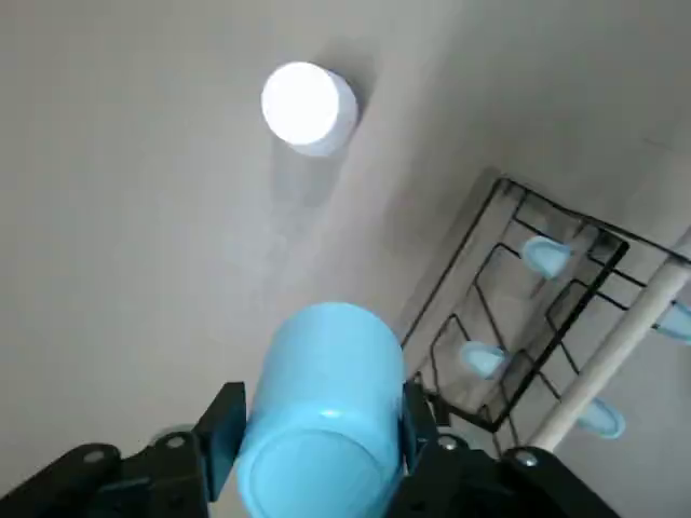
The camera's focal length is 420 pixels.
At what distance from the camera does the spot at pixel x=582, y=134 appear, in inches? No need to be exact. It's roughly 14 in from the lens.
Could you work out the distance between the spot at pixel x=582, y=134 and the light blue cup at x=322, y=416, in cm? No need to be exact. About 36 cm, straight-line.
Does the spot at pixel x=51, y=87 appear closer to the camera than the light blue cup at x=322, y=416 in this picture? no
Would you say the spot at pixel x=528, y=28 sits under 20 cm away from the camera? no
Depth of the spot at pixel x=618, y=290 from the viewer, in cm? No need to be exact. 39 cm or so.
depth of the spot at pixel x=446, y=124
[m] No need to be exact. It's roughly 0.37 m from the lens.
